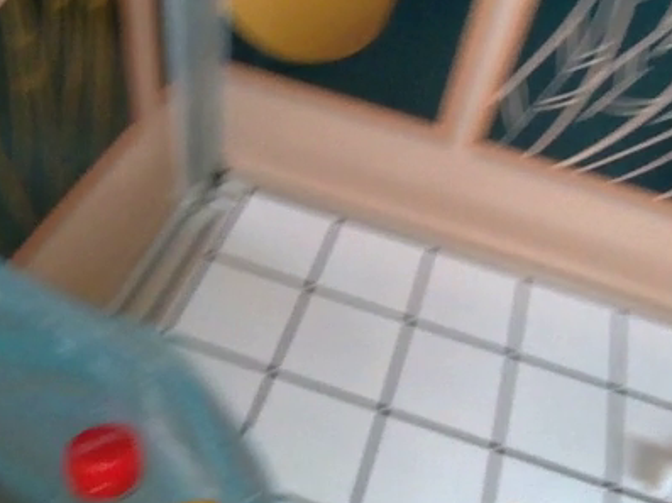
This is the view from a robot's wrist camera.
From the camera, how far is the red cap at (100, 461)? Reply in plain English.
The distance between the lens and the red cap at (100, 461) is 10 inches.

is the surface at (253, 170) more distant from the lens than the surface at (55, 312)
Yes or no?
yes

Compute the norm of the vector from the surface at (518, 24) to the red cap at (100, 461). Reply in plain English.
The distance of the surface at (518, 24) from the red cap at (100, 461) is about 18 inches.

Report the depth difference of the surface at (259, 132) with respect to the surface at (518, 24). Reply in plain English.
Compared with the surface at (518, 24), the surface at (259, 132) is farther from the lens by 6 inches.

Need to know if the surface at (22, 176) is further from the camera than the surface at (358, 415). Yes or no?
no

